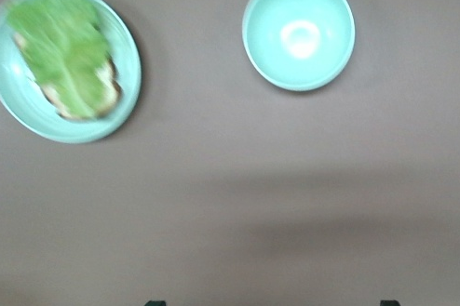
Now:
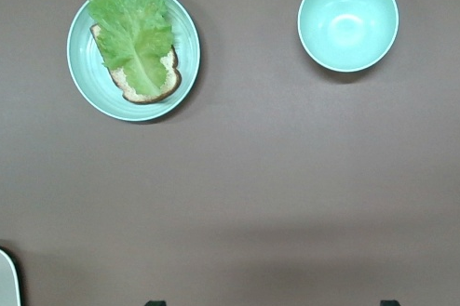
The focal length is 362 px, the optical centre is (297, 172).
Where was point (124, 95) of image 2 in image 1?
[59, 112]
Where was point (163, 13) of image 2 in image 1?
[94, 22]
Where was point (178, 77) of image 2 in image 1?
[118, 91]
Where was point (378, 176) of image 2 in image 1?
[338, 194]
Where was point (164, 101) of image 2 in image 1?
[104, 118]
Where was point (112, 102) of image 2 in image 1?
[47, 120]
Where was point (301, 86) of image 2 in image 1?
[253, 99]
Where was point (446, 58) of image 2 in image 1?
[410, 68]
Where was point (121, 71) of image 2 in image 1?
[52, 87]
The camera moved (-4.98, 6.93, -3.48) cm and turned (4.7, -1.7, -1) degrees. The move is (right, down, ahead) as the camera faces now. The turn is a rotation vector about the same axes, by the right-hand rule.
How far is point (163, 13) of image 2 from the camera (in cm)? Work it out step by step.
Same point in image 1: (94, 22)
Lens distortion: small
With the camera's turn undone = (94, 22) rotated by (-4.7, 1.7, 1) degrees = (116, 55)
Disparity in x = 116 - 163 = -47 px
Pixels from centre = 116 - 297 = -181 px
Depth = (focal length * move right - pixels from centre * move ahead) / disparity = (362 * (-4.98) - (-181) * (-3.48)) / (-47) = (-1802.76 - 629.88) / (-47) = -2432.64 / (-47) = 51.8 cm
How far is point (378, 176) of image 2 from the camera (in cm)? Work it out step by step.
Same point in image 1: (338, 194)
Lens distortion: small
With the camera's turn undone = (338, 194) rotated by (-4.7, 1.7, 1) degrees = (349, 225)
Disparity in y = 225 - 176 = 49 px
Pixels from centre = 225 - 172 = 53 px
Depth = (focal length * move down - pixels from centre * move ahead) / disparity = (362 * 6.93 - 53 * (-3.48)) / 49 = (2508.66 - (-184.44)) / 49 = 2693.1 / 49 = 55.0 cm
